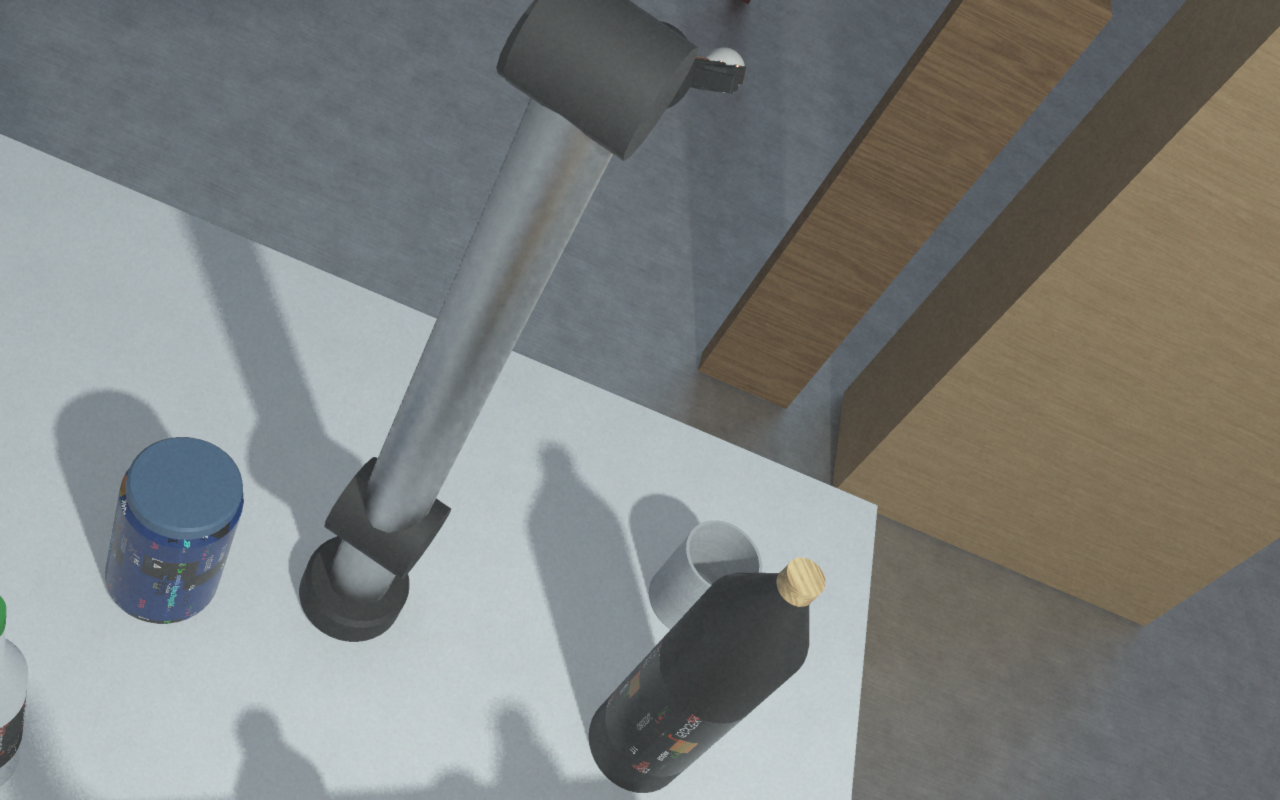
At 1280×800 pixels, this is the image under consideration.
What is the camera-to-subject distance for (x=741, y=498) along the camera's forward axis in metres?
1.352

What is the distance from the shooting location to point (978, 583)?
2.478 metres

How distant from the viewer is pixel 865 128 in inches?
81.26

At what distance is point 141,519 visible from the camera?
93.9cm

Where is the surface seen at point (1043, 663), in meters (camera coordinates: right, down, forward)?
(0.734, 0.479, 2.427)

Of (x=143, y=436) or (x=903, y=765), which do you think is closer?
(x=143, y=436)

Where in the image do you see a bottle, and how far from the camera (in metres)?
[705, 675], 0.969 metres

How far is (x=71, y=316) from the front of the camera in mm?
1173

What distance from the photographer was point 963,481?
236.3 centimetres

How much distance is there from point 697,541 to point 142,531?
0.498 metres

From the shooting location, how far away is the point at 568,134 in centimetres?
66.4

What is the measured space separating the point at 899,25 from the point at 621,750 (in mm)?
2821

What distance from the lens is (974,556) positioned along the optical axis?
2.513m

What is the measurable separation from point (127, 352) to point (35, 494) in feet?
0.530

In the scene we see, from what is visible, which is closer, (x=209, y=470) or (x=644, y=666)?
(x=209, y=470)

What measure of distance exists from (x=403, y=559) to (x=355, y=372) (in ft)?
1.026

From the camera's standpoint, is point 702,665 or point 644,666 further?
point 644,666

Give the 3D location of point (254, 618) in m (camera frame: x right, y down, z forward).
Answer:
(-0.312, 0.177, 1.080)
